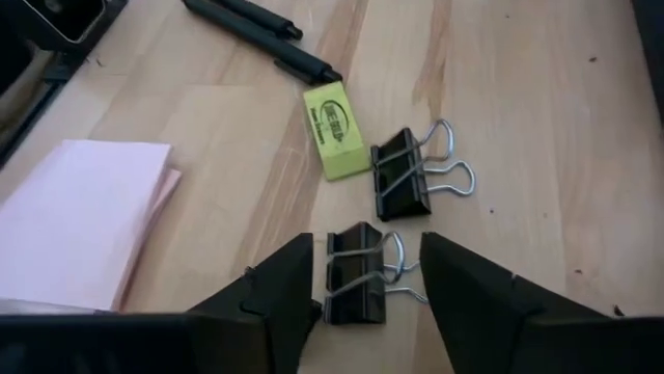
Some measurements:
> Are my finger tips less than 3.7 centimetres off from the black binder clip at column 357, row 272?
Yes.
